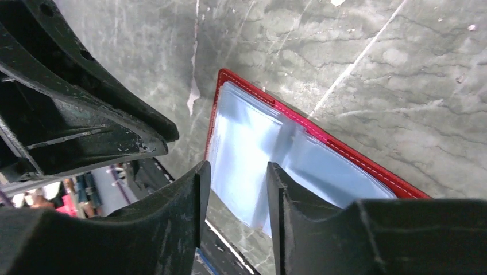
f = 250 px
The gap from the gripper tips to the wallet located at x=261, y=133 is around 1.3 inches.
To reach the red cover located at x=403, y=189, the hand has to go right.
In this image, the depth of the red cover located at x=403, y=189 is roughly 4.7 inches.
